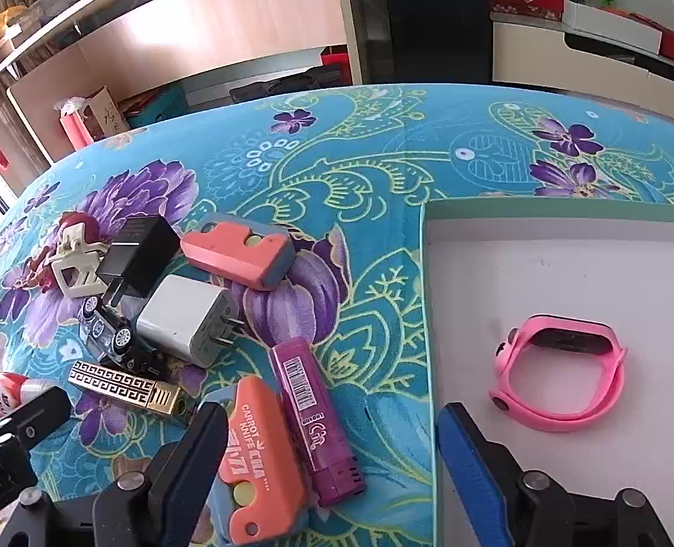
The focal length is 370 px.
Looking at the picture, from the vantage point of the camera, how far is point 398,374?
0.528 feet

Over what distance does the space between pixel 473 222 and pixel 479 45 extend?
1122 mm

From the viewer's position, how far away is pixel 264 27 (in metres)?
1.130

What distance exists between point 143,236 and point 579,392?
264 mm

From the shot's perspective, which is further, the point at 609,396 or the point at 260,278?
the point at 260,278

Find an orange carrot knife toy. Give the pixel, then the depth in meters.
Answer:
(260, 470), 0.121 meters

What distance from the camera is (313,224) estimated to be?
9.28 inches

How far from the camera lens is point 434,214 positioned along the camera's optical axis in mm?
189

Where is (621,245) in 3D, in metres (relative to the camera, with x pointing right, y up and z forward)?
(0.180, 0.023, 0.181)

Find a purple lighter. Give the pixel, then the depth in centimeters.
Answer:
(316,417), 14.3 centimeters

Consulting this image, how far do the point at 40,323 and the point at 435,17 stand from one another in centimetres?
121.9

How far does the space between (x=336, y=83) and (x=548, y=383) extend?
129.4 cm

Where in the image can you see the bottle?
(6, 390)

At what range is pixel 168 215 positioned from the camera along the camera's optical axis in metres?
0.272

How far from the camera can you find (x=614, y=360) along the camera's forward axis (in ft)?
0.407

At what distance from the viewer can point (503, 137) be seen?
0.865ft

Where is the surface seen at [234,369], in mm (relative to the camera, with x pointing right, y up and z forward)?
(-53, -49, 178)

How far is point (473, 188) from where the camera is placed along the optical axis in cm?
23.5

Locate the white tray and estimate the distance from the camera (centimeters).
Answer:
[600,261], 17.7 centimeters

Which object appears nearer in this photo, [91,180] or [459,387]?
[459,387]

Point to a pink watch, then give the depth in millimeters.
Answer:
(558, 381), 140 millimeters

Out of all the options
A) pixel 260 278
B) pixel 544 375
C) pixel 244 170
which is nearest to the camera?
pixel 544 375
